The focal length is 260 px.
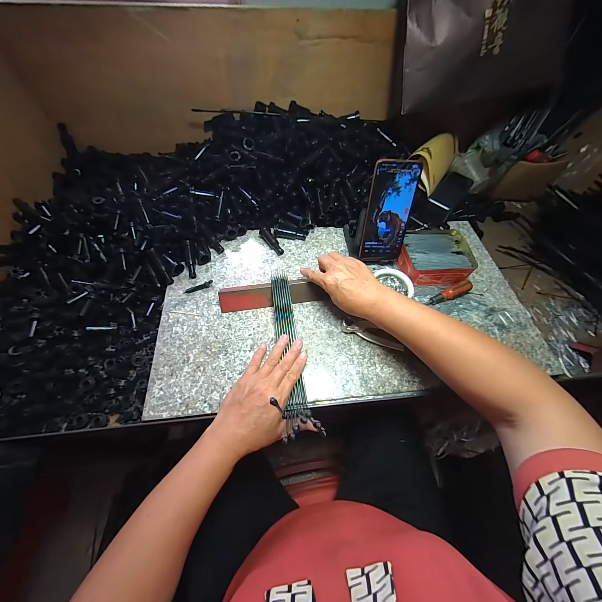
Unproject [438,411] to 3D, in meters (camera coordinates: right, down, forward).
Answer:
(0.468, 0.377, 0.870)

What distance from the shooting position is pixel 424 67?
1.512 feet

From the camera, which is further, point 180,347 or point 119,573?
point 180,347

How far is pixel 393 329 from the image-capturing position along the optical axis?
13.64 inches

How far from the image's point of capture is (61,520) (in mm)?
950

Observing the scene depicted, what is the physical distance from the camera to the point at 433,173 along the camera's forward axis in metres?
0.54

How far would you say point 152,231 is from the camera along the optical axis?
46.1 cm

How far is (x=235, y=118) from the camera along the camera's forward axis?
58.8cm

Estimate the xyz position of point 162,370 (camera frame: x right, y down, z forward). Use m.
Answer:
(-0.207, 0.104, 0.382)

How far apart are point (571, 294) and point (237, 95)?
0.82 metres

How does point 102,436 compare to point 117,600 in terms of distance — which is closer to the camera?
point 117,600

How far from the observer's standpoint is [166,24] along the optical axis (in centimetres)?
45.8

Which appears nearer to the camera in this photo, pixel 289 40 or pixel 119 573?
pixel 119 573

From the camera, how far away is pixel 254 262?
0.50m

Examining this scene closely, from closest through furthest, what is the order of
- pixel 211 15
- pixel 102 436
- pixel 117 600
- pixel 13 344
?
pixel 117 600, pixel 13 344, pixel 211 15, pixel 102 436

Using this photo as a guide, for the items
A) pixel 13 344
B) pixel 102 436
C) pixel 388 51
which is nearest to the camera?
pixel 13 344

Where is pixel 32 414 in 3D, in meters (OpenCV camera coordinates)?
(-0.368, 0.155, 0.350)

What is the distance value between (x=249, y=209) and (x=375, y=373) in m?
0.40

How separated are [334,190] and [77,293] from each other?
0.49m

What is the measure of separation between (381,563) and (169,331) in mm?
388

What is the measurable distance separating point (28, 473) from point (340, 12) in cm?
89.3

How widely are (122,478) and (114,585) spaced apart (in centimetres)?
115.0

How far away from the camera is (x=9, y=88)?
47.1cm
